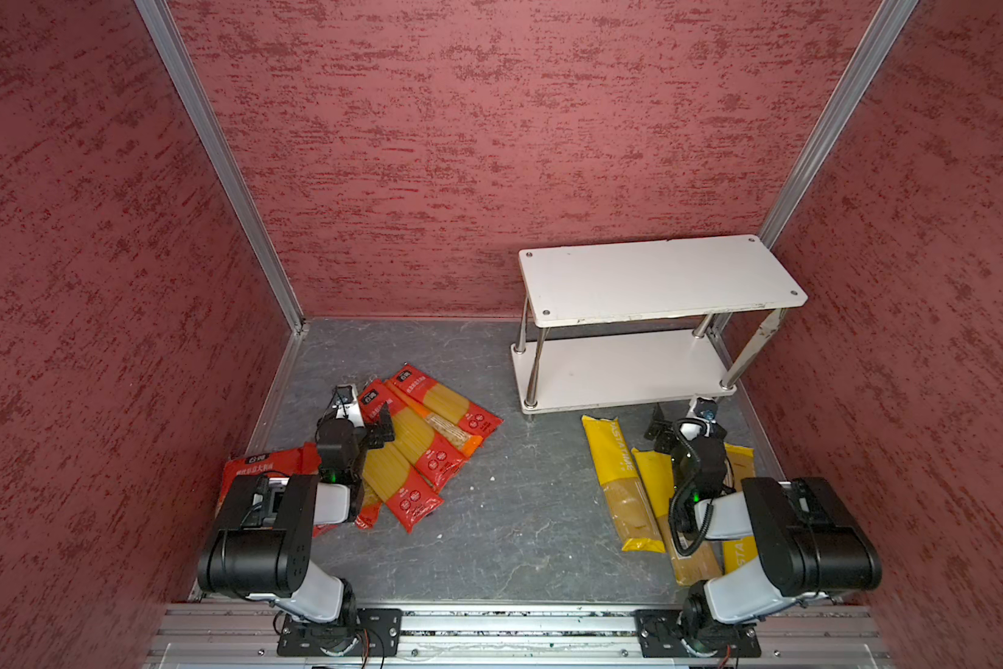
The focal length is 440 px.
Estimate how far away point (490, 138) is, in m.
0.872
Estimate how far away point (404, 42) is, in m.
0.748
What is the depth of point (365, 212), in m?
1.007
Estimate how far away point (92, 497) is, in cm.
62.5
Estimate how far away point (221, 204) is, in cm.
93.4
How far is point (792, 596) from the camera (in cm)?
47.8
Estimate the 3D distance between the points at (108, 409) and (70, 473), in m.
0.098
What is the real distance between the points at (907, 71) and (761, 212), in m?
0.330
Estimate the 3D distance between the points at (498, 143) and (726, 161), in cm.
47.6
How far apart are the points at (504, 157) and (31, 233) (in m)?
0.739
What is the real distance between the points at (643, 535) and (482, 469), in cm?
34.2
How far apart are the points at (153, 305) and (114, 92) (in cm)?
32.0
